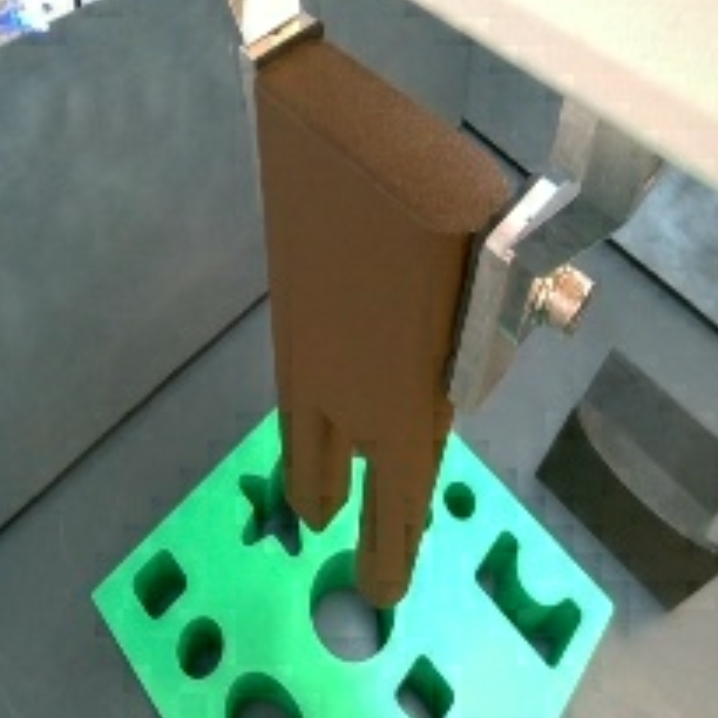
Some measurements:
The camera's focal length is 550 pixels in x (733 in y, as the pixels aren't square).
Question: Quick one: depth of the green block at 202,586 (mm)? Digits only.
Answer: 332

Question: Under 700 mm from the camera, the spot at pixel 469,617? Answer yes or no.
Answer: Yes.

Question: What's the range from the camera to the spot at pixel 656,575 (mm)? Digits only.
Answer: 407

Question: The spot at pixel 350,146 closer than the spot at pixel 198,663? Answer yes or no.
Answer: Yes.

